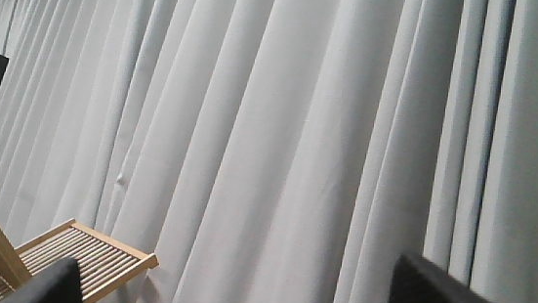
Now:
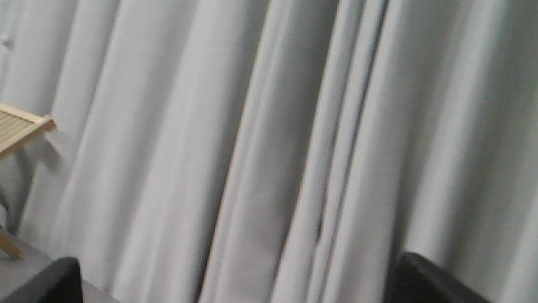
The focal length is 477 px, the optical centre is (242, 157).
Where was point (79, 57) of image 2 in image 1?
[185, 199]
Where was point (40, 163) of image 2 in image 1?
[139, 300]
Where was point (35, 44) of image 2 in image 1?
[147, 186]
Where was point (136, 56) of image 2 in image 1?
[236, 200]
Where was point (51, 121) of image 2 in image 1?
[154, 258]
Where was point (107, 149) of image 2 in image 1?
[204, 289]
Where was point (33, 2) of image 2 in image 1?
[150, 149]
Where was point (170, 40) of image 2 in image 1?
[269, 186]
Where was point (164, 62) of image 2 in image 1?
[263, 206]
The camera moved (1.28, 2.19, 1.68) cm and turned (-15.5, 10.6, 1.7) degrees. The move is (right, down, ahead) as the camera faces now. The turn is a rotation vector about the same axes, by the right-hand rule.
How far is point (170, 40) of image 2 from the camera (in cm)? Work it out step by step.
In image 1: (269, 186)
Lens distortion: small
Without the rotation = (269, 186) rotated by (15.5, -10.6, -1.7) degrees = (178, 55)
Shift in y = 55 - 40 = 15 px
Pixels from centre = 55 - 157 = -102 px
Depth = (focal length × move down - pixels from centre × move ahead) / shift = (477 × 2.19 - (-102) × 1.68) / 15 = (1044.63 - (-171.36)) / 15 = 1215.99 / 15 = 81.1 cm
